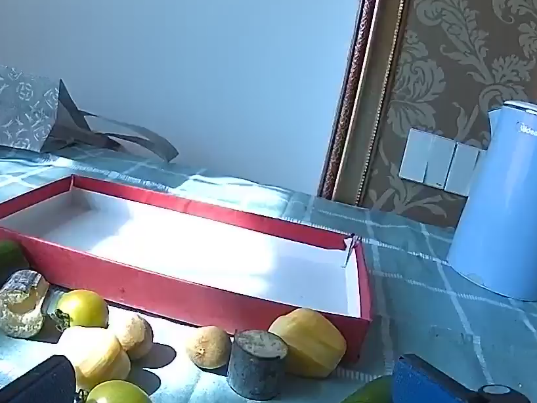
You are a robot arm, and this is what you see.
If the grey patterned bag at (3, 106) were pushed directly away from the centre of the photo, which way would it move in the image, right or left?

left

Which side of the image centre is crowded by the red box at (171, 256), left or right?

left

